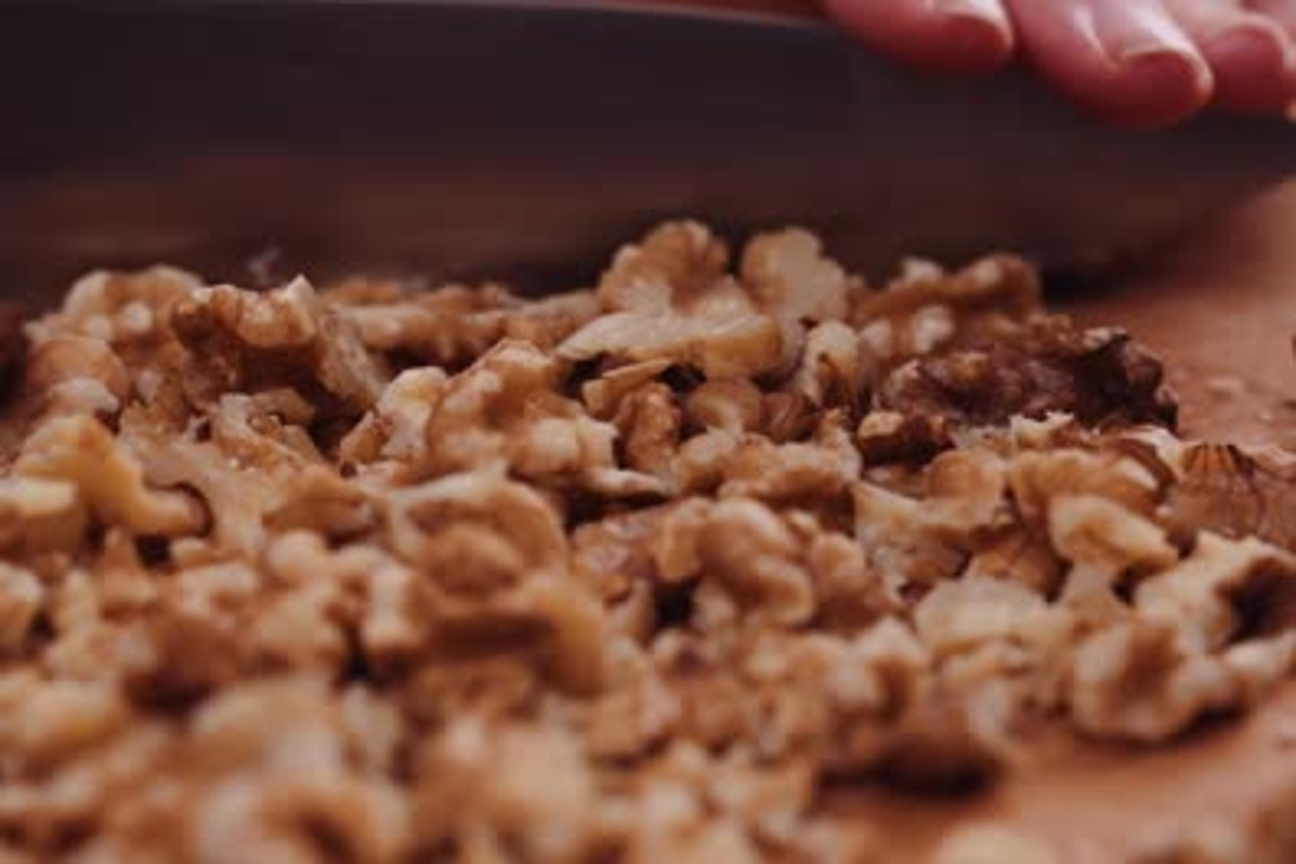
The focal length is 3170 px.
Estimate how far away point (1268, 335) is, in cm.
30.1
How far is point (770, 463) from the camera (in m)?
0.251
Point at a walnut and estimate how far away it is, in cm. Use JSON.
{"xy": [1035, 381], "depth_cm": 27.3}
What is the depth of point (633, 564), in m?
0.242
